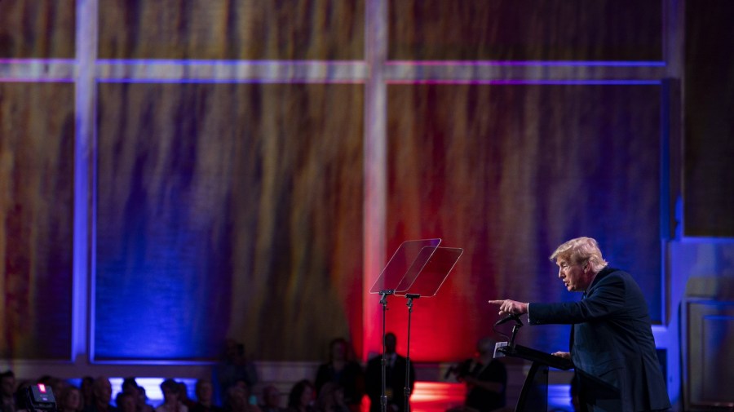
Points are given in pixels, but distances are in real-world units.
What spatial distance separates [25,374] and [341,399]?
342 cm

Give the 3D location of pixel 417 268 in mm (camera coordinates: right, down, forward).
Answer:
(284, 349, 9969)

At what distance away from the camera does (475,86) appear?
55.0 ft

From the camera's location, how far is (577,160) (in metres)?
16.7

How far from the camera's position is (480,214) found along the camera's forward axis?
16687 millimetres

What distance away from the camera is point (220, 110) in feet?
55.1

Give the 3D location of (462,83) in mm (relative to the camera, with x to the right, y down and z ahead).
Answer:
(897, -1145, 16766)

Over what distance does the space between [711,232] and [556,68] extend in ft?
6.83

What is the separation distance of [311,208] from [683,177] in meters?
3.46

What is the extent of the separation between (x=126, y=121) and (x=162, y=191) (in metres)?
0.74

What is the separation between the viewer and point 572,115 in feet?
54.9

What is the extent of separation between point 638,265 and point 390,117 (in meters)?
2.69

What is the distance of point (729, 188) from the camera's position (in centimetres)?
1650

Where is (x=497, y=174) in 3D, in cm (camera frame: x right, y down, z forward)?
(122, -30, 1670)

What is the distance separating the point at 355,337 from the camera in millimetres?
16609

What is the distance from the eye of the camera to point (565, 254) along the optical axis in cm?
780

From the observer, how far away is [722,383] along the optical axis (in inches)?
628

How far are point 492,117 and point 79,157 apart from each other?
12.7 ft
